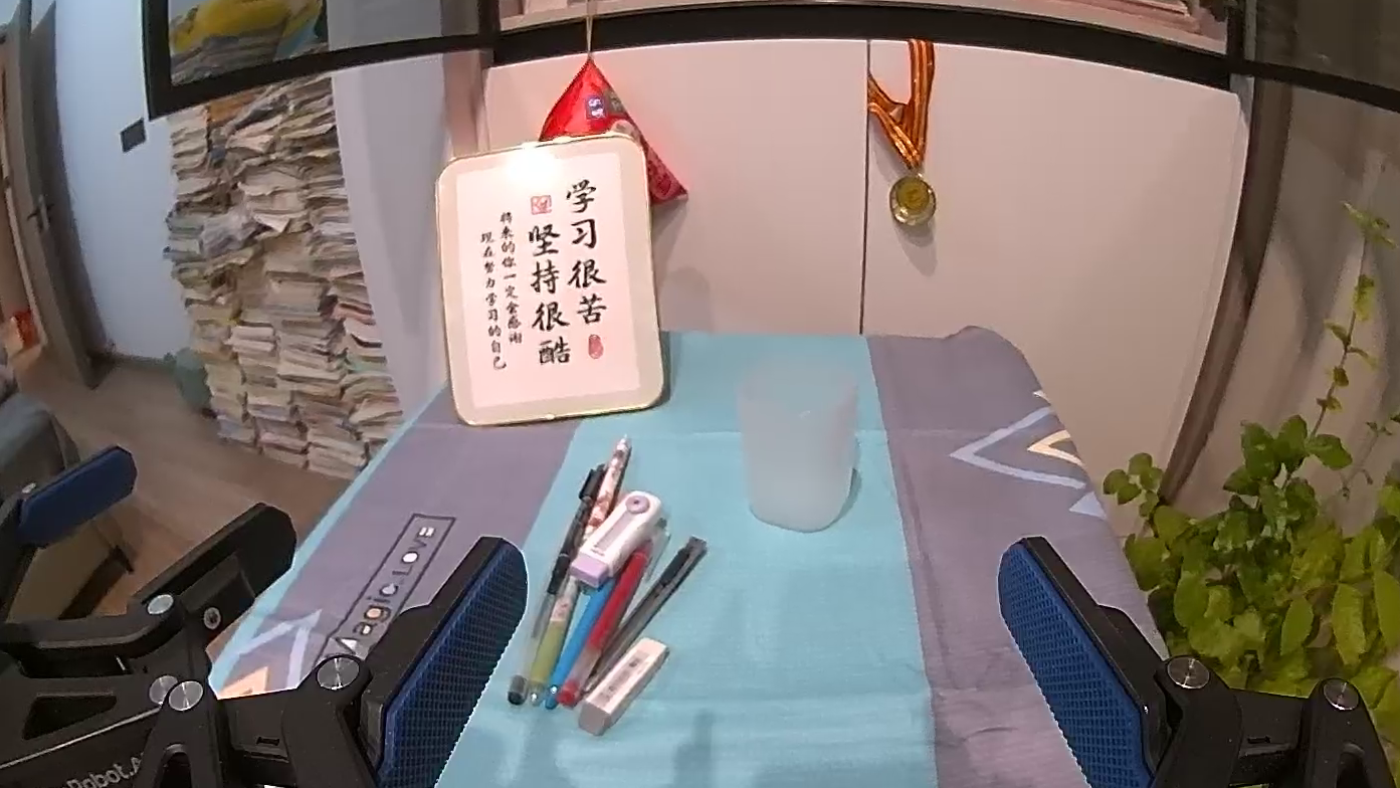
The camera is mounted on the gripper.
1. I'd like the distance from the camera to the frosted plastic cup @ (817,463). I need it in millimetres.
Approximately 372mm.
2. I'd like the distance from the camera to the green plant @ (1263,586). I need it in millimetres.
Approximately 429mm.
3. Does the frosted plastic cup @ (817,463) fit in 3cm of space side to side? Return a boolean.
false
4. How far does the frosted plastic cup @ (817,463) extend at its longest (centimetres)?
It's 11.2cm long.
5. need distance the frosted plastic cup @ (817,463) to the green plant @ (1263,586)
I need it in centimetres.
approx 48.4cm
